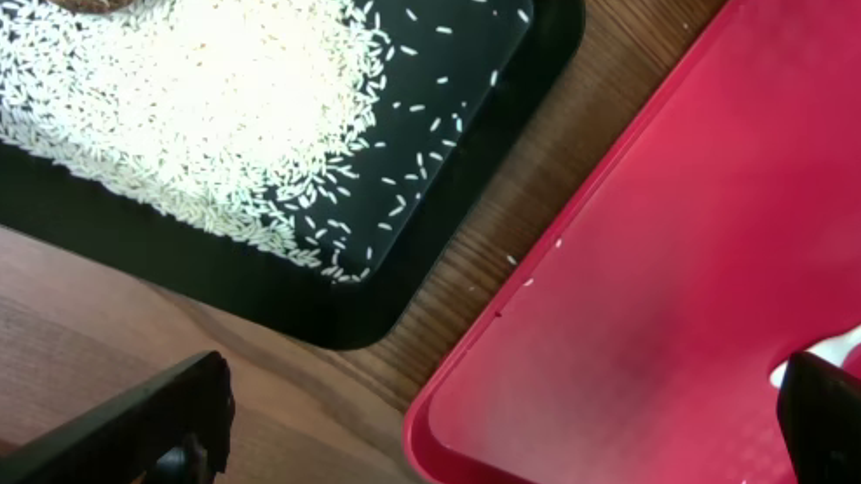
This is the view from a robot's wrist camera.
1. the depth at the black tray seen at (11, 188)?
roughly 22 centimeters
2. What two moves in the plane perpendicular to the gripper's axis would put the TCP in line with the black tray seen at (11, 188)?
left 19 centimeters / down 3 centimeters
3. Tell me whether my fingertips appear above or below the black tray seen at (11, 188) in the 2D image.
below
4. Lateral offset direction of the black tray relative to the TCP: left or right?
left
